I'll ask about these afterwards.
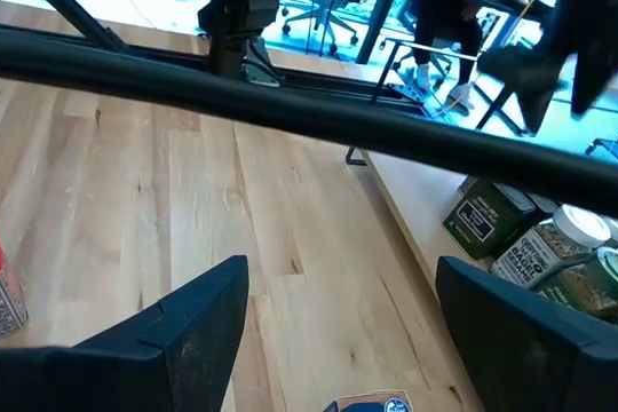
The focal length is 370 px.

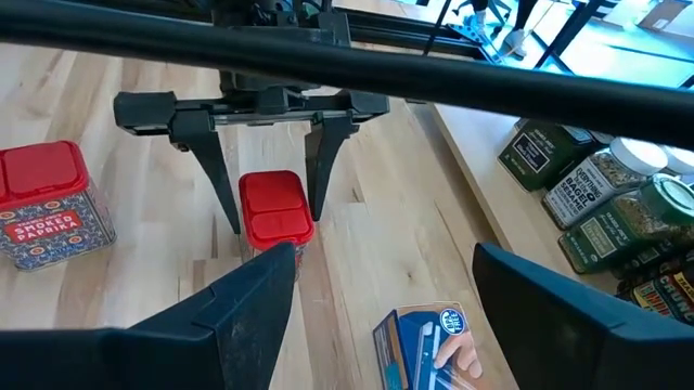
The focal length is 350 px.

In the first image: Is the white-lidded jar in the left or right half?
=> Right
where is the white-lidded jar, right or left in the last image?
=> Right
